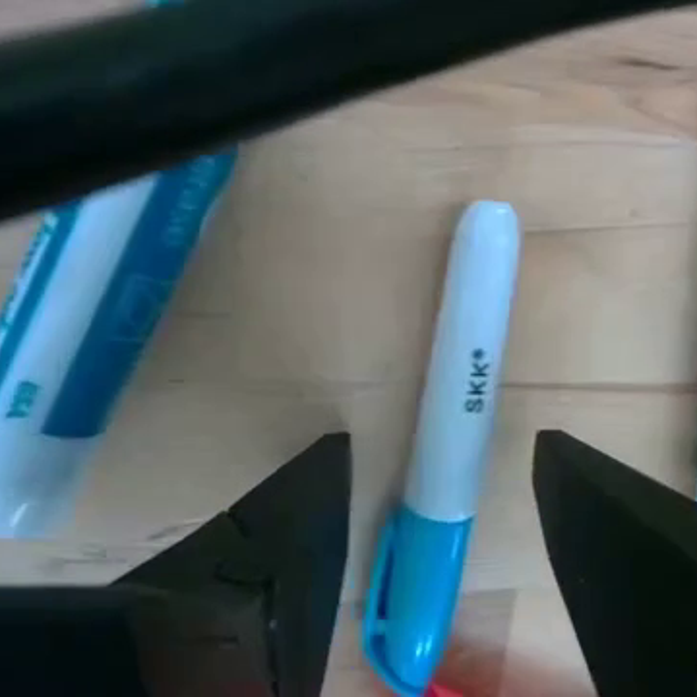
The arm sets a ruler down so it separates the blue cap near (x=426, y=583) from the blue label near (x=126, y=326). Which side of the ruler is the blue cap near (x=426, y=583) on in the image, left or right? Right.
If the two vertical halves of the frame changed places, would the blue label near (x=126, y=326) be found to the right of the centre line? Yes.
